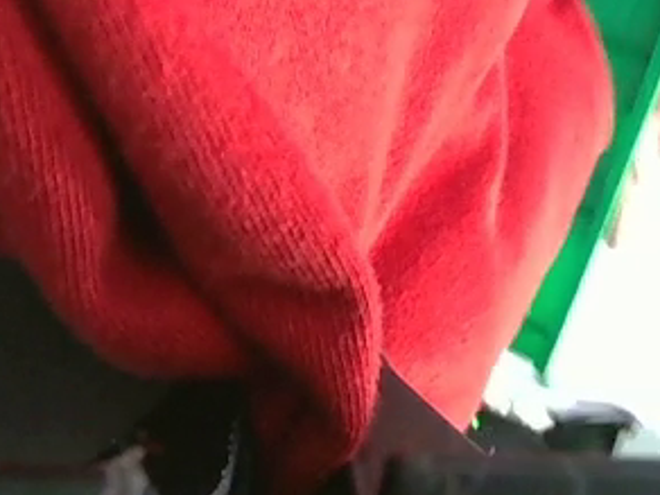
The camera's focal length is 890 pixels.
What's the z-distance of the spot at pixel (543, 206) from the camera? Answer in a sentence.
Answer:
Looking through the camera, the spot at pixel (543, 206) is about 22.5 centimeters away.
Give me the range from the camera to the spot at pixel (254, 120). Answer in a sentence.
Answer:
The picture puts the spot at pixel (254, 120) at a depth of 8.8 centimeters.
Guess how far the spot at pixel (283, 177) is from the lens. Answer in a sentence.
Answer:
The depth of the spot at pixel (283, 177) is 8.9 centimeters.
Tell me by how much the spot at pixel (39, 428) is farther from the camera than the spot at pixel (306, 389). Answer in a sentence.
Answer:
From the viewpoint, the spot at pixel (39, 428) is farther than the spot at pixel (306, 389) by approximately 3.4 centimeters.
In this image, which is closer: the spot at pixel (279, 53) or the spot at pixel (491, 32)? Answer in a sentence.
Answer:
Out of the spot at pixel (279, 53) and the spot at pixel (491, 32), closest to the camera is the spot at pixel (279, 53).
